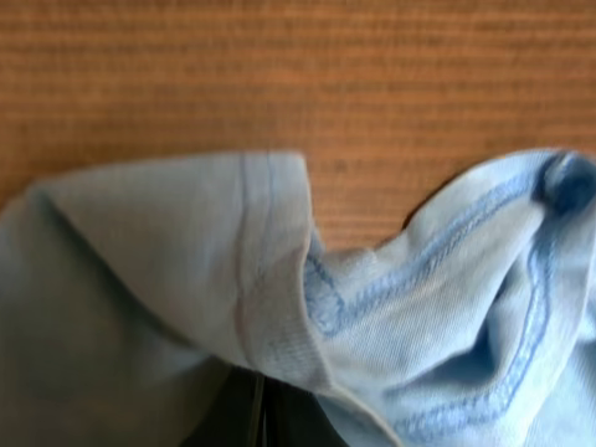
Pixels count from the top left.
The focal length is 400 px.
The depth of the point at (352, 211) is one hundred sixteen millimetres.
Straight-line distance, the point at (52, 143) to the point at (401, 35): one hundred seven millimetres.
In camera coordinates, the point at (83, 284) has a depth of ninety-four millimetres.
By my estimate, the point at (210, 217) is one hundred five millimetres from the camera.
The z-distance from the camera to the point at (52, 143) is ninety-six millimetres.
The segment joining the point at (272, 68) and the point at (83, 284) has a length of seventy-seven millimetres.
